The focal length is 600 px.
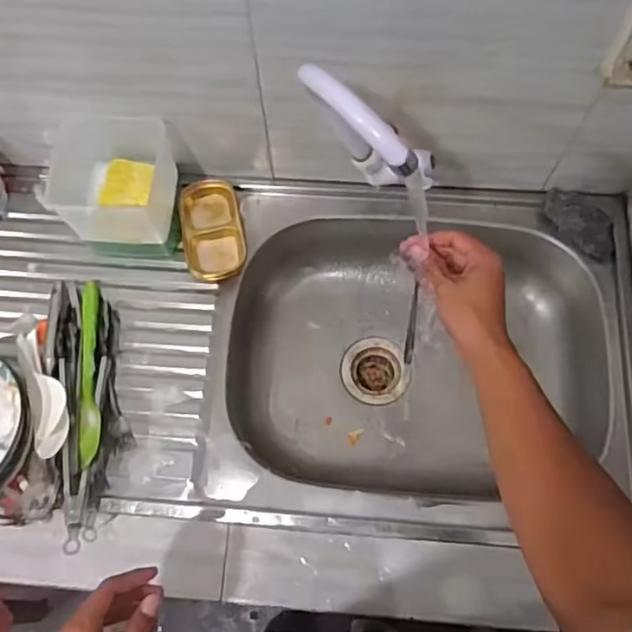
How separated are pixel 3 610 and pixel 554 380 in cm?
96.9

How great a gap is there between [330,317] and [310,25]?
1.428ft

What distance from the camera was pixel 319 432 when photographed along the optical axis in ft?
2.96

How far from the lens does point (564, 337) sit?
0.89 m

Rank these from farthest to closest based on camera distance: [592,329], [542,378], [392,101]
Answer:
1. [542,378]
2. [592,329]
3. [392,101]

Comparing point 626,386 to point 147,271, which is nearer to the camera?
point 626,386

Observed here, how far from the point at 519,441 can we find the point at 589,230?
475 millimetres

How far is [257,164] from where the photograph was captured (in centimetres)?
88.2

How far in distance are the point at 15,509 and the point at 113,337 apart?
0.24m

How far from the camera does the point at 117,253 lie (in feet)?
2.92

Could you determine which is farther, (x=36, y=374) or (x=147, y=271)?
(x=147, y=271)

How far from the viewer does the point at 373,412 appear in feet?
2.99

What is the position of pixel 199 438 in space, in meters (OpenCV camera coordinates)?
(-0.152, 0.161, 0.780)

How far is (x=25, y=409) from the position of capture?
0.72m

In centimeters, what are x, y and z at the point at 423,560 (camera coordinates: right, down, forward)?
(12.8, 29.0, 70.7)

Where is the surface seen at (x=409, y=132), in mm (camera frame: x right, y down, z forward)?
(119, -233, 769)

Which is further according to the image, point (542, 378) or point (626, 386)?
point (542, 378)

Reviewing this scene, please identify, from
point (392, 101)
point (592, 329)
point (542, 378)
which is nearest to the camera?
point (392, 101)

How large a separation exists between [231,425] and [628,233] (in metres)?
0.61

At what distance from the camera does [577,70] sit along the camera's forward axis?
0.67 m

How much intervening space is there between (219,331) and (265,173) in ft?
0.81

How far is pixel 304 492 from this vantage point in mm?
750

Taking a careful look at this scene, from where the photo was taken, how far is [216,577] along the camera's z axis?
2.330 feet
